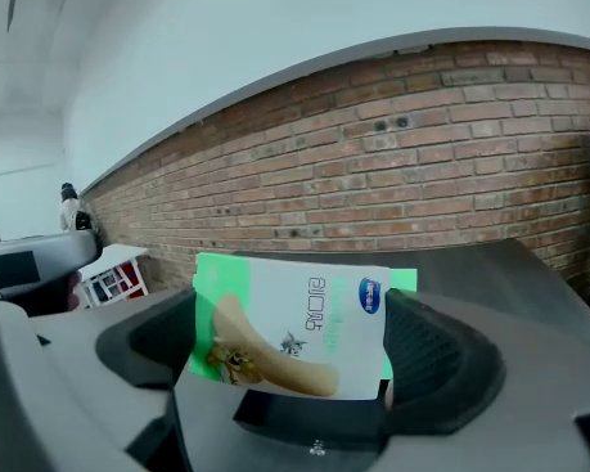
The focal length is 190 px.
the small package at pixel (291, 324) distance from viewpoint ... 8.5 cm.
the spot at (135, 229) depth (from camera) ... 134.9 cm.
more distant of the spot at (300, 151) / the spot at (334, 109) ... The spot at (300, 151).
camera range to the spot at (442, 318) ... 5.5 cm.
the spot at (129, 149) or the spot at (260, 28) farther away ... The spot at (129, 149).
the spot at (332, 176) depth from viewpoint ... 62.2 cm.
